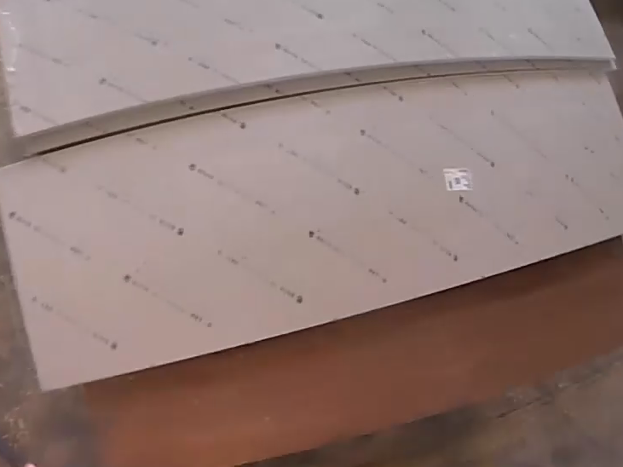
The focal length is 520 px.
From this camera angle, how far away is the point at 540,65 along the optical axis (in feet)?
3.366

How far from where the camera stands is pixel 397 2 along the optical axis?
0.952m

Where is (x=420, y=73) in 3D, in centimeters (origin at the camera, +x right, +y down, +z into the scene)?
(22.0, -29.8, 94.5)

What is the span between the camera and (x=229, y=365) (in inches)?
31.70

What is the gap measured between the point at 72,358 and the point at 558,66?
115.1 cm

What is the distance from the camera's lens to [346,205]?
0.869 m

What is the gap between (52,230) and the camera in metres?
0.736

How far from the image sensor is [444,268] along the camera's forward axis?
913 millimetres

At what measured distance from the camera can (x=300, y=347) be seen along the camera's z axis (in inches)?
33.37

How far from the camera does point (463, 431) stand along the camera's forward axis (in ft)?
4.160

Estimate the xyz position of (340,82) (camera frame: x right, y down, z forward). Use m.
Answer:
(0.062, -0.260, 0.891)

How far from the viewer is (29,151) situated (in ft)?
2.526

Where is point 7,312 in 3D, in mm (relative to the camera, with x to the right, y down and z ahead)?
(-694, 175, 1047)
